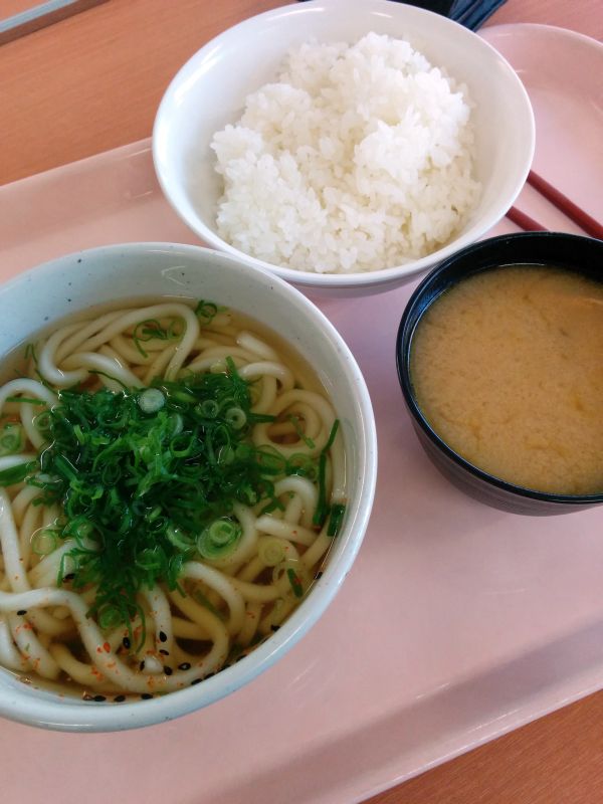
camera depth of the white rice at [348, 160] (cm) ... 32.5
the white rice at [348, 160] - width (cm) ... 10.3
